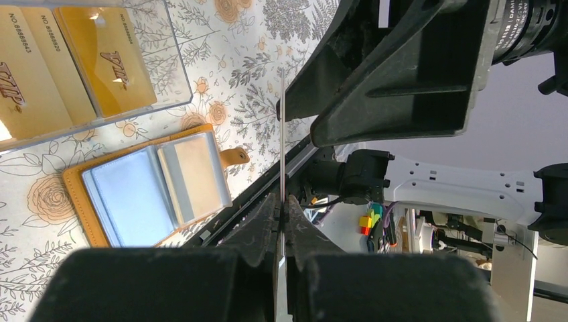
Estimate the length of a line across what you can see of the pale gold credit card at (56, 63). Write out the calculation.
True span ≈ 1.8 cm
Opposite edges: (48, 67), (71, 57)
Apparent span = √((71 - 48)² + (67 - 57)²) = 25 px
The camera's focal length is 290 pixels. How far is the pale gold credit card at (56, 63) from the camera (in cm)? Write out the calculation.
Distance = focal length · true span / apparent span = 290 · 1.8 / 25 = 20.9 cm
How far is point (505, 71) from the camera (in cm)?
57.6
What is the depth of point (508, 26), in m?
0.155
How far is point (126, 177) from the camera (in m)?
0.263
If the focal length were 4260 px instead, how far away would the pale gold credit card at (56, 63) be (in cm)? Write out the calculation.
Distance = focal length · true span / apparent span = 4260 · 1.8 / 25 = 306.7 cm
